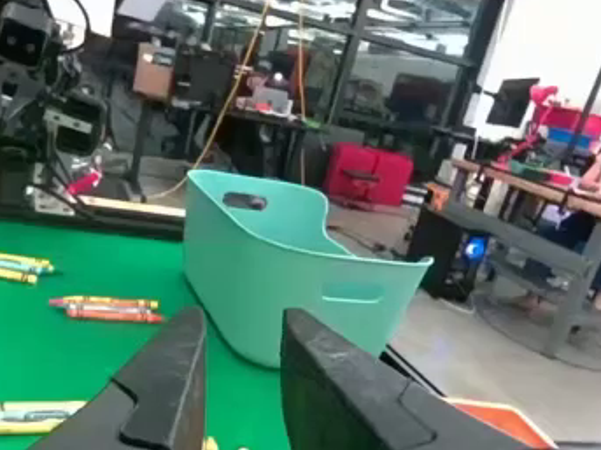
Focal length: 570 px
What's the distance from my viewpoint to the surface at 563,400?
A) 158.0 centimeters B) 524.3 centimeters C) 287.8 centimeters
C
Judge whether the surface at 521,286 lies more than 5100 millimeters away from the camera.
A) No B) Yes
A
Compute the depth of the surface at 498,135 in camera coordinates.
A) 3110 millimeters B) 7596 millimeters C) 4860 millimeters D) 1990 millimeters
C
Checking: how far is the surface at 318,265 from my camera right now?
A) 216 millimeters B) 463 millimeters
B
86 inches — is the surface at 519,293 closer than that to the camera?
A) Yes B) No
B
